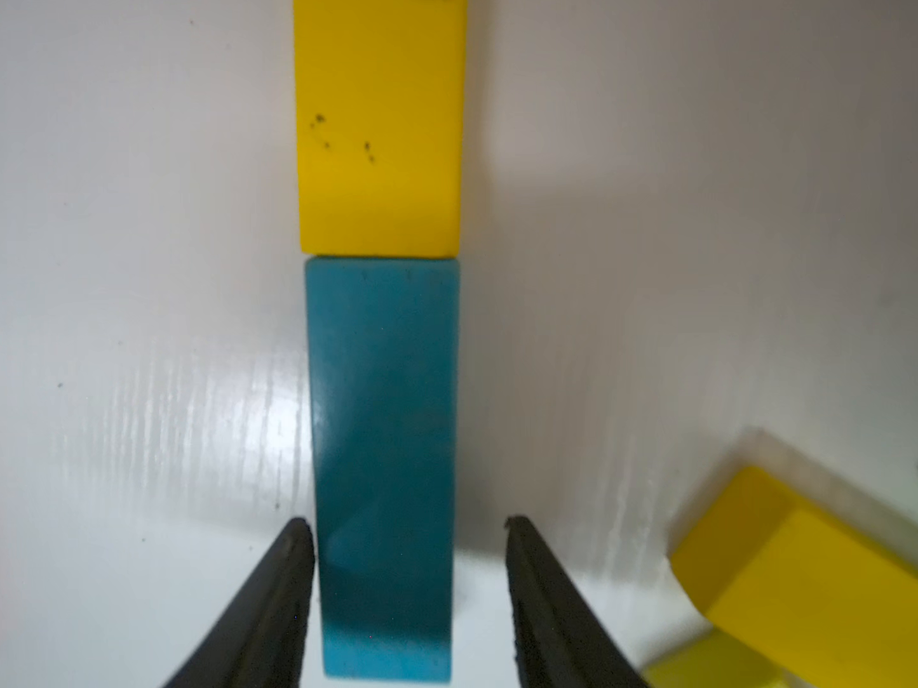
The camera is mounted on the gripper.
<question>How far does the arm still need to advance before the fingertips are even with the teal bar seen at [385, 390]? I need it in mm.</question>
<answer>6 mm</answer>
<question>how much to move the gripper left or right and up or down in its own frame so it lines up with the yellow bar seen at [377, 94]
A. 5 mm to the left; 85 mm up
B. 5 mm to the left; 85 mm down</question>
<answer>A</answer>
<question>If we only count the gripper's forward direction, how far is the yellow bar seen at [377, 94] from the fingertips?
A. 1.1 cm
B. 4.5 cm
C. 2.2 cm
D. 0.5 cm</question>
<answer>C</answer>
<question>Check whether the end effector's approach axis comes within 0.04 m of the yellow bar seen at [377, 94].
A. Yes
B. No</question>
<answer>B</answer>
